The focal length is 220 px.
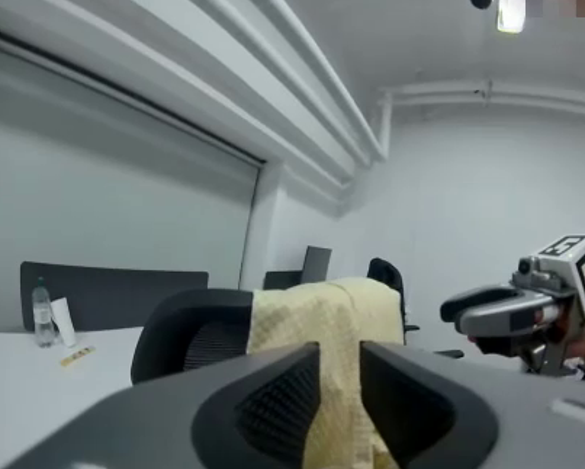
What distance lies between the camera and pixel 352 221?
218.4 centimetres

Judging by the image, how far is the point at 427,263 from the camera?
169.7 centimetres

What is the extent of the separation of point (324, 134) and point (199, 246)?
1.30 meters

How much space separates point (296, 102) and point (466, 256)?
73.42 inches

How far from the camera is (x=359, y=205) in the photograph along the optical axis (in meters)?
2.17

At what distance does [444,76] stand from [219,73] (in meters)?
2.16

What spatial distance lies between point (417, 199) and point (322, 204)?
0.91 meters

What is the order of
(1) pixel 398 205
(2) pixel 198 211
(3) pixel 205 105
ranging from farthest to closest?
(1) pixel 398 205, (2) pixel 198 211, (3) pixel 205 105

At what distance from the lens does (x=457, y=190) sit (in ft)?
5.31

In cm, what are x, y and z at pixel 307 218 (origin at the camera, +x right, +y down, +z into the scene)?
(12.1, -13.7, 187.2)

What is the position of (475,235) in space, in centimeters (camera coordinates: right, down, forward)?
(156.2, 0.7, 147.7)

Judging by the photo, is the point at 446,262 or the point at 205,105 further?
the point at 446,262

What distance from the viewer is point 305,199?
6.008 feet

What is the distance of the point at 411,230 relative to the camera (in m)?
1.83

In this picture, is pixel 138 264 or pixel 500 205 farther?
pixel 500 205

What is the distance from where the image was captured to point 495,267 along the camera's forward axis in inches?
52.51

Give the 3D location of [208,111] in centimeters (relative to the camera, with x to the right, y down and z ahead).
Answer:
(-46.3, -64.1, 107.6)

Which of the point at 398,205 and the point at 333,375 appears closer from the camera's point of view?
the point at 333,375

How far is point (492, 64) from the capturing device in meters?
1.22

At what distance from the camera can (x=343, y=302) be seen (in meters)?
0.17

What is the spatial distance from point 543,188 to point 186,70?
2765 millimetres

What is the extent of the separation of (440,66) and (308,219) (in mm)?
2042

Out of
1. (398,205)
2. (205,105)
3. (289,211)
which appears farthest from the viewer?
(398,205)
